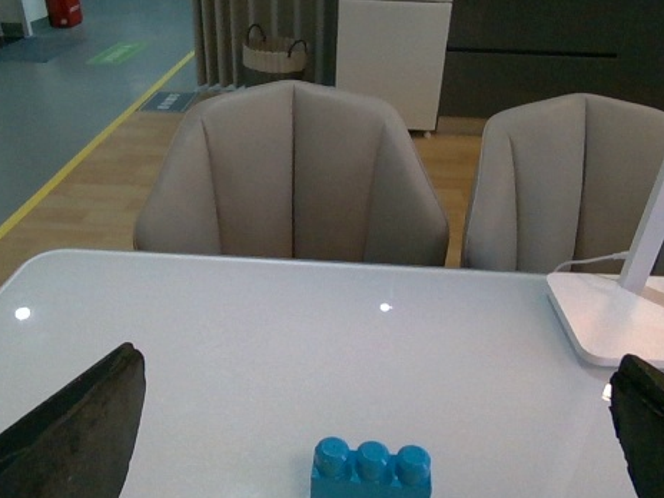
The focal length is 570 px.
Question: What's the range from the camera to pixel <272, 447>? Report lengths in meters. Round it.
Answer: about 0.52 m

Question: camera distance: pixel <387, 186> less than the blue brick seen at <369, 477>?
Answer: no

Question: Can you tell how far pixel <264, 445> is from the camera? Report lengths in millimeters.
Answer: about 526 mm

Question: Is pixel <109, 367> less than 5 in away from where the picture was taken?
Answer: yes

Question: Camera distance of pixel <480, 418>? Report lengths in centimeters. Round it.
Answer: about 57 cm

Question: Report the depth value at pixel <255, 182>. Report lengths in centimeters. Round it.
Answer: about 90 cm

